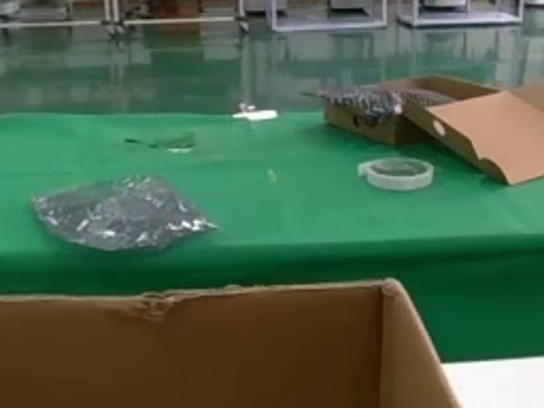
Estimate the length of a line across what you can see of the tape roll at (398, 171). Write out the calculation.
True span ~ 9.3 cm
Edge pixels: (360, 175), (434, 175)
Span in the image = 434 - 360 = 74 px
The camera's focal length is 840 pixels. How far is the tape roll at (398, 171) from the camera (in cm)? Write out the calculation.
Depth = focal length * true span / span in the image = 840 * 9.3 / 74 = 105.6 cm
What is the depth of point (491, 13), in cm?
669.6
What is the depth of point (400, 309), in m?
0.36
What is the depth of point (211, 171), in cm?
111.4
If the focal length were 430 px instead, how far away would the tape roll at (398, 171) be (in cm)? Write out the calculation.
Depth = focal length * true span / span in the image = 430 * 9.3 / 74 = 54.0 cm
